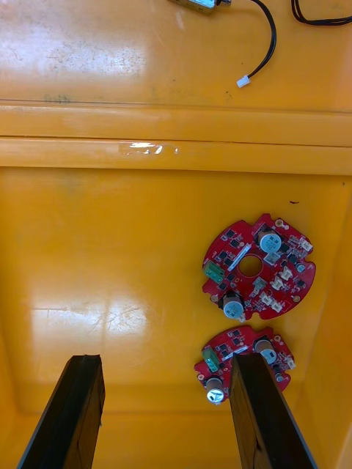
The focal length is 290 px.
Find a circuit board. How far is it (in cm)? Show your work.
Position in the image: (285, 275)
Edge pixels: (220, 307), (297, 231)
Span in pixels = sqrt((297 - 220)^2 + (307 - 231)^2) = 108 px
Real span ≈ 8.8 cm
Distance = focal length * real span / span in pixels = 290 * 8.8 / 108 = 23.6 cm
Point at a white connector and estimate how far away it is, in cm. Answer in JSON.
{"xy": [245, 80], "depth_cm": 19.5}
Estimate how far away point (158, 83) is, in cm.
19.9
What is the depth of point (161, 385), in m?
0.296
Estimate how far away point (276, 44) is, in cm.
19.1
